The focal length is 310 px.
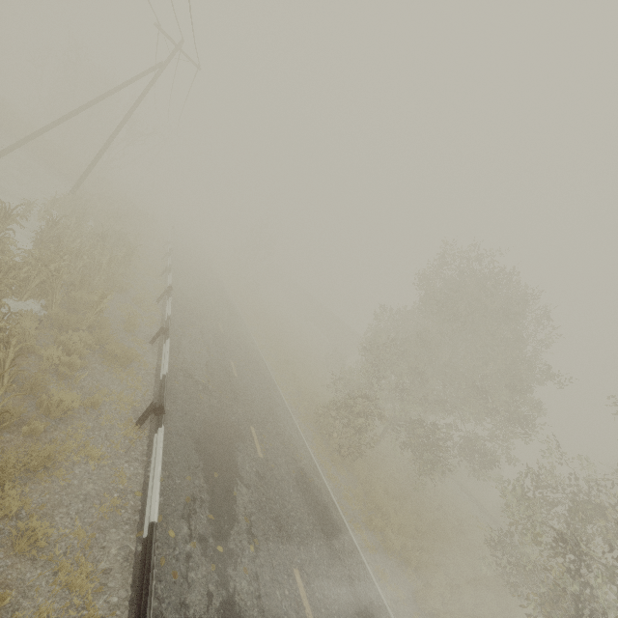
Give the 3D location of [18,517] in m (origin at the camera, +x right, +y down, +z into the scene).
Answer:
(-4.60, 3.30, 4.90)

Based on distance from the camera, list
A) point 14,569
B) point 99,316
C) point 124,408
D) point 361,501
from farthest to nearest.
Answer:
point 361,501 > point 99,316 > point 124,408 > point 14,569

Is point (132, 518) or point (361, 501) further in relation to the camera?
point (361, 501)

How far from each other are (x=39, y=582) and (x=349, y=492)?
447 inches

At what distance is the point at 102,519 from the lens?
572 centimetres

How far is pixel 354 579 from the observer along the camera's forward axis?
8727 millimetres

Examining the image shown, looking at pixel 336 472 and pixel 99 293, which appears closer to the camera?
pixel 99 293

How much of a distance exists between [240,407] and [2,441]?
302 inches

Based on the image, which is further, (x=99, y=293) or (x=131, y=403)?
(x=99, y=293)

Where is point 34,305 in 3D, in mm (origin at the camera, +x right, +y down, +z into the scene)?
(-8925, -110, 10039)

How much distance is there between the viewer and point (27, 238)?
531 inches

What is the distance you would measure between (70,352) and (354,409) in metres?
12.4

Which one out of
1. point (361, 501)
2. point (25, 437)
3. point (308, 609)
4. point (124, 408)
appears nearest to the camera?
point (25, 437)

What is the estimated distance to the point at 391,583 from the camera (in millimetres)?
10172

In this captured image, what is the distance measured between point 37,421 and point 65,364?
2.45 metres

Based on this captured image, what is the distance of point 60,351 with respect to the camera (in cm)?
803

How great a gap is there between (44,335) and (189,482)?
5.99 m

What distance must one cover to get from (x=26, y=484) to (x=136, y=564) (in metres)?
2.36

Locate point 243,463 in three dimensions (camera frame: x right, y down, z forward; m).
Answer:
(-2.03, 4.79, 9.62)

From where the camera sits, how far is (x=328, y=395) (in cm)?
2520

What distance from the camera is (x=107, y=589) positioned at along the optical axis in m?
4.89
